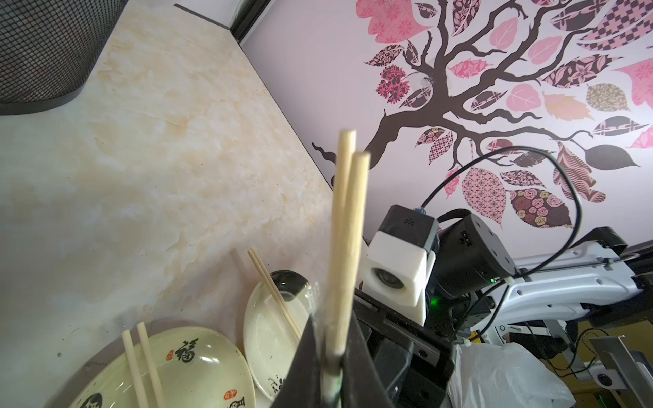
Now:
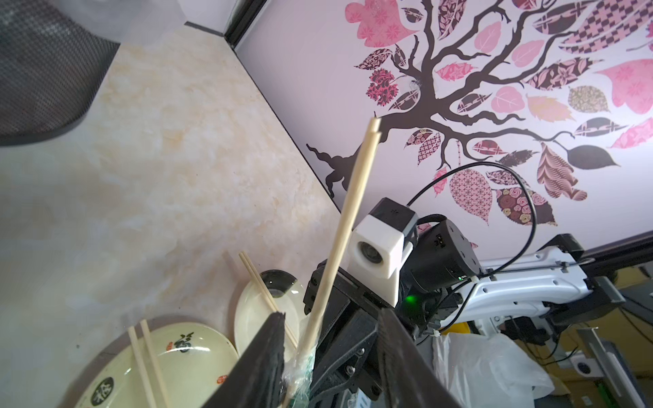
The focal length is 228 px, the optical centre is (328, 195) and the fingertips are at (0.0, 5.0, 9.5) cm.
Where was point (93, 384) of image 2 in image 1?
[76, 401]
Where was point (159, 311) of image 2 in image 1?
[159, 313]
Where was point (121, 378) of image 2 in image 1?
[111, 395]
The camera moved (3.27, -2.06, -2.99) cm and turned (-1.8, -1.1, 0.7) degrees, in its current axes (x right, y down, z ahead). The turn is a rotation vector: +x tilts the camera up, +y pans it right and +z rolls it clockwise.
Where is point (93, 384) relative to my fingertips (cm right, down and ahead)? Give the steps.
In image 1: (76, 401)
Lens distortion: small
With the camera's turn undone = (76, 401) rotated by (1.8, 1.1, -0.7) degrees = (94, 387)
Parallax in y = 387 − 384 = 3 px, too small to triangulate
Depth ≈ 19.0 cm
Right of the camera ≈ -19.7 cm
Down from the camera ≈ 14.7 cm
Offset = (right, down, depth) − fingertips = (-19.7, 14.7, 19.0) − (0.0, 5.0, 9.5) = (-19.7, 9.7, 9.5) cm
Would closing now pinch that exact spot? no
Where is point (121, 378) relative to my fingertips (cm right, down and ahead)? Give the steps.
In image 1: (111, 395)
Lens distortion: small
With the camera's turn undone = (111, 395) rotated by (1.8, 1.1, -0.7) degrees = (127, 382)
Parallax in x = 127 − 121 = 6 px, too small to triangulate
Depth ≈ 21.2 cm
Right of the camera ≈ -19.3 cm
Down from the camera ≈ 16.0 cm
Offset = (right, down, depth) − fingertips = (-19.3, 16.0, 21.2) − (0.0, 5.0, 9.5) = (-19.3, 11.0, 11.7) cm
Would closing now pinch that exact spot? no
